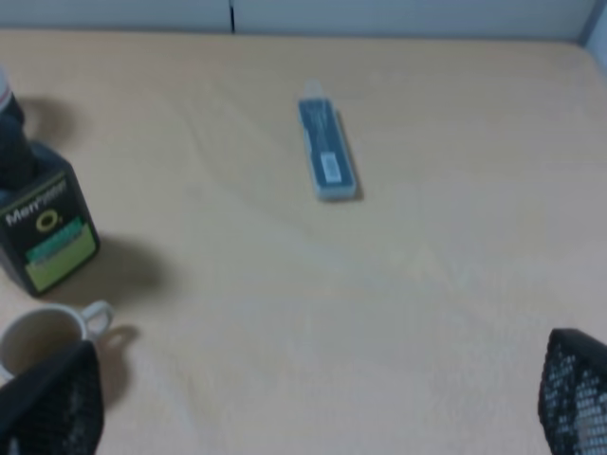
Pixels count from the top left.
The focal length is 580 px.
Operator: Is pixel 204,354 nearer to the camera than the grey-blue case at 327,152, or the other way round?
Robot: pixel 204,354
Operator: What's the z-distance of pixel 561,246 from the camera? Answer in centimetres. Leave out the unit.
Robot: 48.0
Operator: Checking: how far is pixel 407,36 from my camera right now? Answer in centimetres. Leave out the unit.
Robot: 67.5
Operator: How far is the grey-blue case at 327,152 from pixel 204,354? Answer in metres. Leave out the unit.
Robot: 0.212
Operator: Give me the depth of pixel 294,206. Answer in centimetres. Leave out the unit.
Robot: 49.2
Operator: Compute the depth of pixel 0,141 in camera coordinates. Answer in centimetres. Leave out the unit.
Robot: 33.3
